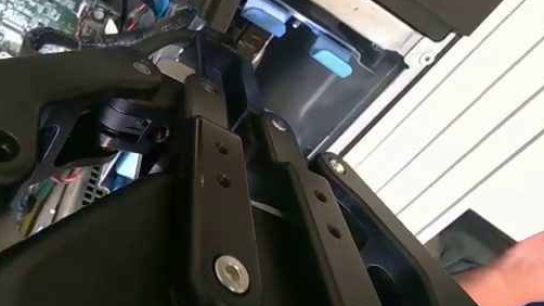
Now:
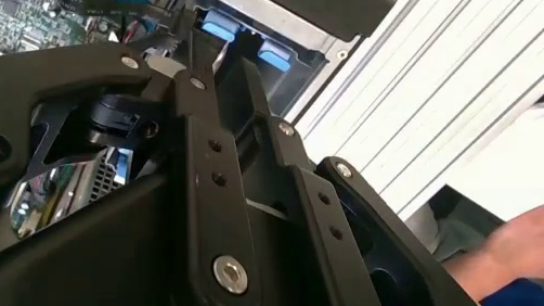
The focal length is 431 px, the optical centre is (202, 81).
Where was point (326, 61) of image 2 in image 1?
[404, 66]
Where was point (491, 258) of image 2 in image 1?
[502, 277]
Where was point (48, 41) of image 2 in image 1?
[32, 29]
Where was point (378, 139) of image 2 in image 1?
[404, 154]
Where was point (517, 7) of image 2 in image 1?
out of view
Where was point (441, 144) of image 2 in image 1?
[472, 162]
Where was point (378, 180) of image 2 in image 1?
[399, 199]
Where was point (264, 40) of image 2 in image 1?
[319, 35]
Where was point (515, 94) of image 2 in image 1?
out of view
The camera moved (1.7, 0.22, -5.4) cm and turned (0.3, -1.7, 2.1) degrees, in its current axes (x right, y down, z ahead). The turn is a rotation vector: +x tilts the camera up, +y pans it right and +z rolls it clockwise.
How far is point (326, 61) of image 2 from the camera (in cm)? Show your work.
Match in image 1: (404, 66)
Lens distortion: small
With the camera's turn undone = (404, 66) rotated by (-0.3, 1.7, -2.1) degrees = (419, 60)
Shift in x = 419 - 326 = 93 px
Pixels from centre = 419 - 202 = 217 px
Depth = (focal length · move right - pixels from centre · move ahead) / shift = (431 · 1.7 - 217 · (-5.4)) / 93 = (732.7 - (-1171.8)) / 93 = 1904.5 / 93 = 20.5 cm
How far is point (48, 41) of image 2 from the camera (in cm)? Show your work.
Match in image 1: (32, 29)
Lens distortion: small
With the camera's turn undone = (32, 29) rotated by (-0.3, 1.7, -2.1) degrees = (45, 38)
Shift in x = 45 - 48 = -3 px, too small to triangulate
Estimated depth ≈ 35.6 cm
